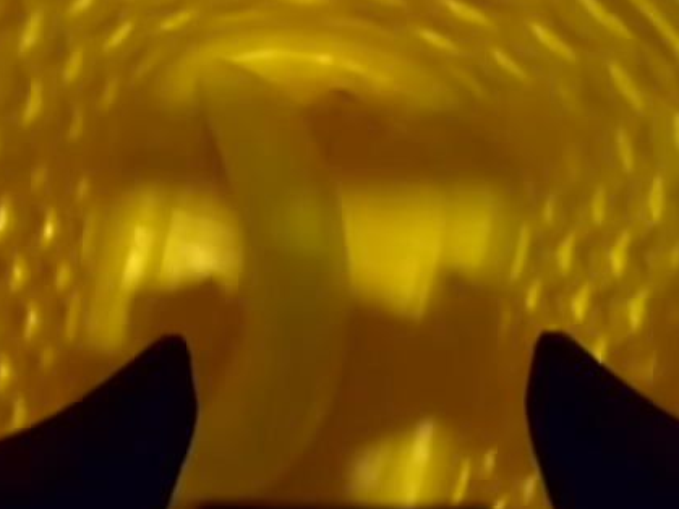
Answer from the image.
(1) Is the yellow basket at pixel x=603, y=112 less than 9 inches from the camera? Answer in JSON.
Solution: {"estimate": true}
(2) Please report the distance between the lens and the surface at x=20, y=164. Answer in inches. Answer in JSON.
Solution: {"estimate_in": 5.6}
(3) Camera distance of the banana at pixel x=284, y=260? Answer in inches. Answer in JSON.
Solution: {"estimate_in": 8.0}
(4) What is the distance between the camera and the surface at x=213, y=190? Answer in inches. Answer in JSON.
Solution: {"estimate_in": 8.0}
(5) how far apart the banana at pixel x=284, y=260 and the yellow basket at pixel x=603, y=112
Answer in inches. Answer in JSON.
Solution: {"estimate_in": 4.3}
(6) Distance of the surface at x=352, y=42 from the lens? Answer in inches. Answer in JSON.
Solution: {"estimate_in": 7.9}
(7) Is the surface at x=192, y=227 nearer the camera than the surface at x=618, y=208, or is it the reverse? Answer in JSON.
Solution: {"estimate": "surface at x=618, y=208"}
